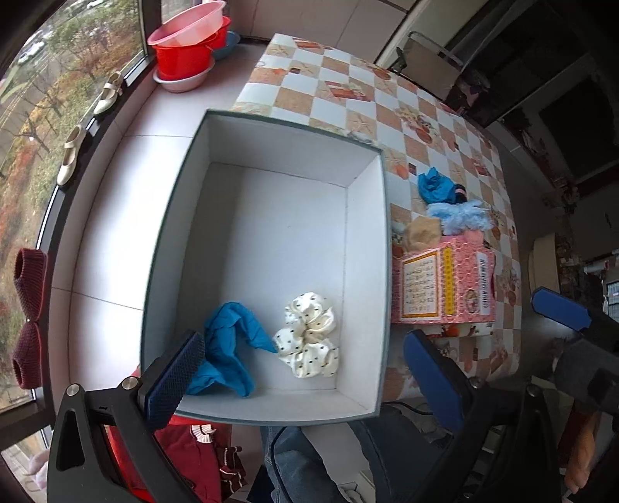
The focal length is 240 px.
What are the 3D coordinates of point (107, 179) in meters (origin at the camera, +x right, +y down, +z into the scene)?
(-0.833, -0.358, 0.703)

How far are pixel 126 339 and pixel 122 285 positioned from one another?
191mm

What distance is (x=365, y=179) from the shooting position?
26.8 cm

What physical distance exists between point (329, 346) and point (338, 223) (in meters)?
0.153

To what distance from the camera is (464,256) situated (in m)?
0.171

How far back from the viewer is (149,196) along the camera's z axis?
0.753m

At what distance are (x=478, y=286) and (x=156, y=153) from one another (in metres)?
1.108

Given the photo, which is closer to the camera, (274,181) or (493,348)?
(274,181)

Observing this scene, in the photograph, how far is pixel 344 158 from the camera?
0.822 feet

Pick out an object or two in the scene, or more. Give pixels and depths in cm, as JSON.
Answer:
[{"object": "white dotted scrunchie", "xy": [309, 336], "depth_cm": 24.3}, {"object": "pink carton", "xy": [444, 286], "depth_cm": 18.9}, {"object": "blue cloth", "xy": [228, 348], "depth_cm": 20.9}, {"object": "desk", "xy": [348, 89], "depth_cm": 38.0}, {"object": "box", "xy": [270, 231], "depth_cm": 27.8}]

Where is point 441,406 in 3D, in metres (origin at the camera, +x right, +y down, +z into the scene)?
(0.049, 0.050, 0.063)

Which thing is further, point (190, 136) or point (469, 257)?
point (190, 136)

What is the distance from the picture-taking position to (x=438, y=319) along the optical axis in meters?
0.189

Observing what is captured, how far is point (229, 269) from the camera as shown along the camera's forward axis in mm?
257

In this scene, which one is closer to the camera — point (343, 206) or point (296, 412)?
point (296, 412)

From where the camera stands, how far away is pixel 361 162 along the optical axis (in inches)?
9.95

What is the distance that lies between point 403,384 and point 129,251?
904mm

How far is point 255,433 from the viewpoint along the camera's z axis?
2.224 feet
